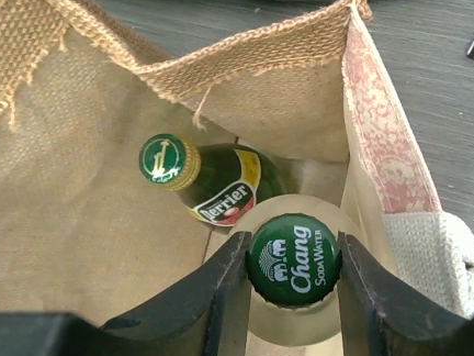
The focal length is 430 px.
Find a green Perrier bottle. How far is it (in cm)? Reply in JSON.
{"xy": [213, 187], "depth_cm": 24.7}
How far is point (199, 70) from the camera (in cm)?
14.8
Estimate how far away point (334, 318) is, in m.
0.153
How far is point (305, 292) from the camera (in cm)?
12.1
